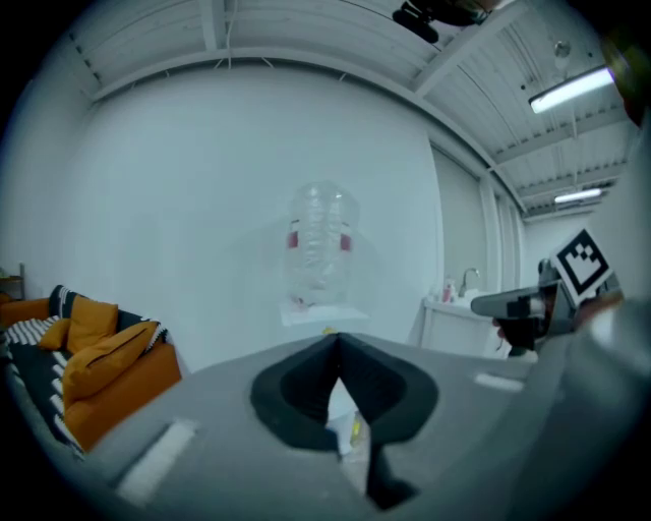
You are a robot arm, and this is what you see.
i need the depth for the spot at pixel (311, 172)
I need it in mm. about 659 mm
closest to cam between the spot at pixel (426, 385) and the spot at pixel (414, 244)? the spot at pixel (426, 385)
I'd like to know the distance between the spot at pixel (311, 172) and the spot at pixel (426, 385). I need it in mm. about 773 mm
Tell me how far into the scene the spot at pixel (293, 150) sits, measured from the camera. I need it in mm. about 627 mm
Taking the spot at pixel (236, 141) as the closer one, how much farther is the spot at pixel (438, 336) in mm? about 289 mm
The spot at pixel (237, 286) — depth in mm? about 544 mm
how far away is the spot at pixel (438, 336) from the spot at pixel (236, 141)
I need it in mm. about 1580 mm
